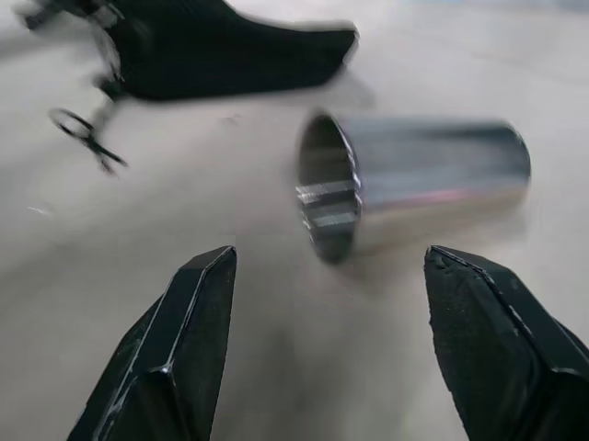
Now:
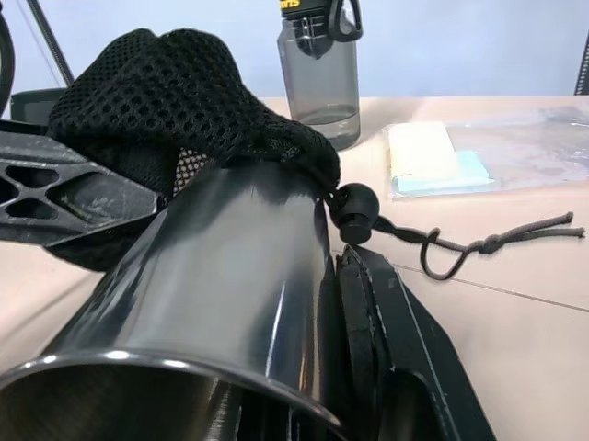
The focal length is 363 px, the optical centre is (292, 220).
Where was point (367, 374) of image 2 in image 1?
on the gripper
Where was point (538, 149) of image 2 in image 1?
out of view
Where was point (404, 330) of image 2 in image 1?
on the gripper
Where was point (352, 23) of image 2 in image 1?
out of view
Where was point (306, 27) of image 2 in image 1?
out of view
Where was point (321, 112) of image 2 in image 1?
out of view
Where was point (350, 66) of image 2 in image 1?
out of view
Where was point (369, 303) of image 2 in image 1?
on the gripper
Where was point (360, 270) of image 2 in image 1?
on the gripper
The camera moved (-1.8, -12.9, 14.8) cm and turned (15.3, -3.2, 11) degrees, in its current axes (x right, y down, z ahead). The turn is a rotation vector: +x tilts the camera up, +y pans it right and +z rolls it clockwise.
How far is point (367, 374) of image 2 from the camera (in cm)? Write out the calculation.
Match in image 1: it moves with the camera, so can't triangulate
Estimated depth ≈ 5.7 cm
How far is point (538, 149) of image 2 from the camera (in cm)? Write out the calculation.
Match in image 1: out of view, so can't triangulate
Estimated depth ≈ 33.2 cm
